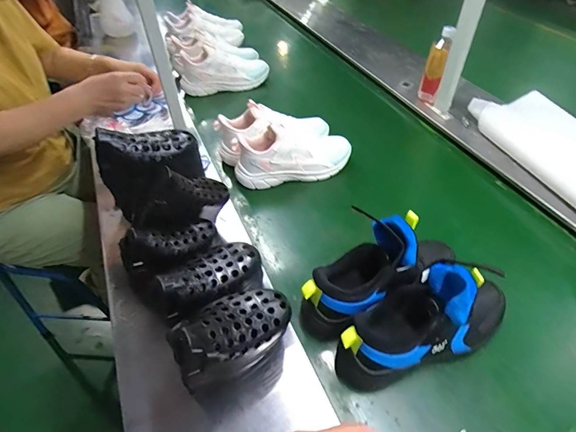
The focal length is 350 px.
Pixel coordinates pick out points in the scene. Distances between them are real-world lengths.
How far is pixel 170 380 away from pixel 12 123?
59.9 cm

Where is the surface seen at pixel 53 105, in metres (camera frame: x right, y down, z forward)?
(-0.450, -0.214, 0.714)

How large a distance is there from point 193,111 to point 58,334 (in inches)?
39.88

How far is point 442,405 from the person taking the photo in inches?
18.31

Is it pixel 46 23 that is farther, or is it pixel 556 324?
pixel 46 23

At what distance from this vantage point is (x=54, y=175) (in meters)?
0.949

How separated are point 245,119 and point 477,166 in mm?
564

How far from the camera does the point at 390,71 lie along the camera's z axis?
119.3 centimetres

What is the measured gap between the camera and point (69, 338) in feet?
4.663

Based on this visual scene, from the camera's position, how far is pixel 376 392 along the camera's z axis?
481 millimetres

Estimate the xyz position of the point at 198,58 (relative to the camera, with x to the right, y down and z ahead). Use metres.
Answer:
(-0.257, -0.459, 1.044)

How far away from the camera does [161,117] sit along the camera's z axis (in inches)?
36.96

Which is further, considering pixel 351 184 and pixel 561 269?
pixel 351 184

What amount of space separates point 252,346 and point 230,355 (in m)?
0.027

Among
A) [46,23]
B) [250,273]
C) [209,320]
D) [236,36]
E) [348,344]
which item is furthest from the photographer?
[46,23]

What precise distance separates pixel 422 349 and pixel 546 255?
37.3 centimetres

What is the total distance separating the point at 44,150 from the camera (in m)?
0.919

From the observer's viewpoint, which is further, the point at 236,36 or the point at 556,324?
the point at 236,36

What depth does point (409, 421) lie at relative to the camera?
45.5 cm

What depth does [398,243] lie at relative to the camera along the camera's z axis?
0.490 meters

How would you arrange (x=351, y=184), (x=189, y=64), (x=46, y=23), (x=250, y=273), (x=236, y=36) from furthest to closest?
(x=46, y=23) → (x=236, y=36) → (x=189, y=64) → (x=351, y=184) → (x=250, y=273)

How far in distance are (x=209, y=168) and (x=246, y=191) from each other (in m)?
0.097

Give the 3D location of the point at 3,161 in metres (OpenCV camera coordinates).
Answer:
(-0.649, -0.125, 0.859)
